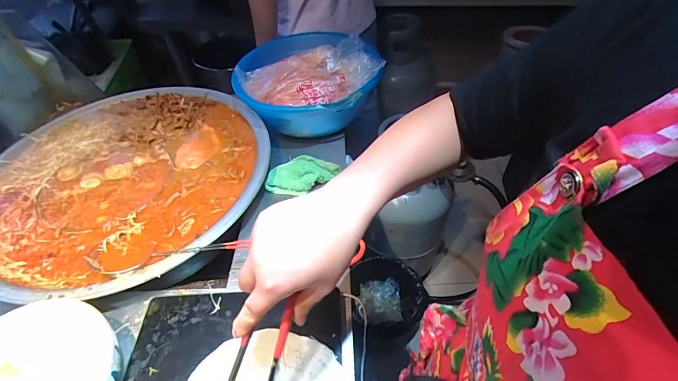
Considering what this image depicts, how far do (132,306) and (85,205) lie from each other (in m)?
0.233

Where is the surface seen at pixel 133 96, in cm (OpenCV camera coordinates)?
(-53.7, -24.6, 94.0)

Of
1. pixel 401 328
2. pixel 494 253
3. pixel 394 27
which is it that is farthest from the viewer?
pixel 394 27

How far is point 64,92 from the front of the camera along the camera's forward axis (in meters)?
0.997

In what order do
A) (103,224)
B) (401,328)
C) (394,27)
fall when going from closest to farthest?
1. (103,224)
2. (401,328)
3. (394,27)

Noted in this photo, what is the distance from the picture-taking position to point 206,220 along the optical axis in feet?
2.105

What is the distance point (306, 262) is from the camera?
0.284 metres

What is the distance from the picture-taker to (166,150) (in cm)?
78.7

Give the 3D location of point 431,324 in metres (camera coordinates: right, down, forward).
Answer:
(0.118, 0.171, 0.458)

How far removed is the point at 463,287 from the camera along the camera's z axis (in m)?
1.421

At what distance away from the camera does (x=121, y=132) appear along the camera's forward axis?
83.2 cm

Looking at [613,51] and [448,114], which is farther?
[448,114]

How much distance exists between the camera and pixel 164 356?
19.87 inches

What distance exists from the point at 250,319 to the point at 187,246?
338 millimetres

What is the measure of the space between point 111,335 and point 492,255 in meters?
0.515

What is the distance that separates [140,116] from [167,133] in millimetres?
112

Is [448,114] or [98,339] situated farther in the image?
[98,339]

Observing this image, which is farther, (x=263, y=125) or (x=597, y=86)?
(x=263, y=125)

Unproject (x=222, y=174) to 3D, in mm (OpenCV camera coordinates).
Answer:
(-235, -32, 725)

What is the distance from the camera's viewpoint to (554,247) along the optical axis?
0.659 ft

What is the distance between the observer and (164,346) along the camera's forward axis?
0.516 m

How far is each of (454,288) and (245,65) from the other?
3.653 ft

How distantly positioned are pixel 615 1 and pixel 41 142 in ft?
3.401
